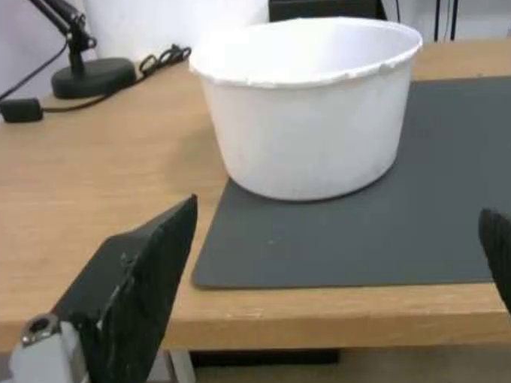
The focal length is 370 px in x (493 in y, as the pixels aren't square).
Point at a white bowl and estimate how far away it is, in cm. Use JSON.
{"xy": [305, 94], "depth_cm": 28.6}
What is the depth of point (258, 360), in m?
1.224
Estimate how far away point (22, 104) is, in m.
0.570
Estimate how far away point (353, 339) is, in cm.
27.3
